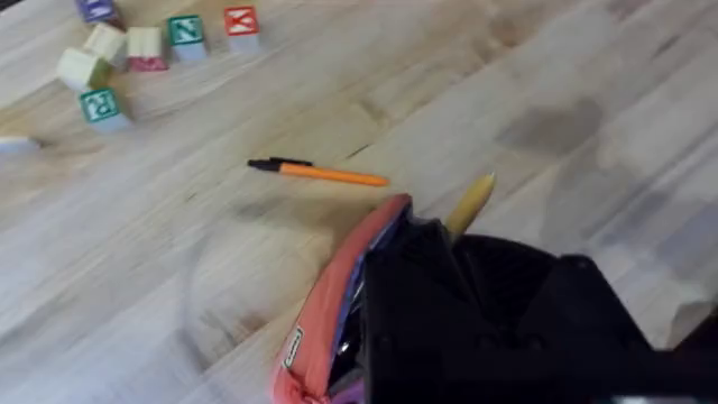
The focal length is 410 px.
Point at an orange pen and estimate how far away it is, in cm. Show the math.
Pixel: (293, 167)
Opposite edges: (249, 161), (388, 181)
Apparent size = √((388 - 249)² + (181 - 161)²) = 140 px
Actual size ≈ 14.4 cm
Distance = focal length · actual size / apparent size = 410 · 14.4 / 140 = 42.2 cm
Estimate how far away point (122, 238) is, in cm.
39.3
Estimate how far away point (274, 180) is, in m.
0.420
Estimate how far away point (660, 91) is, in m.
0.500
